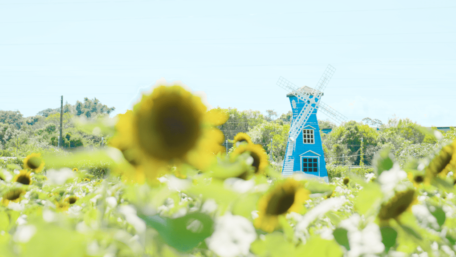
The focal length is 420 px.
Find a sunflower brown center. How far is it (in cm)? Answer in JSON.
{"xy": [170, 128], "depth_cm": 72.0}
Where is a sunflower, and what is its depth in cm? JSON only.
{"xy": [168, 133], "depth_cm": 71.8}
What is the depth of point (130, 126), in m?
0.71
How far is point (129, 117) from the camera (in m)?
0.71
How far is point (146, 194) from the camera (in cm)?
73.7
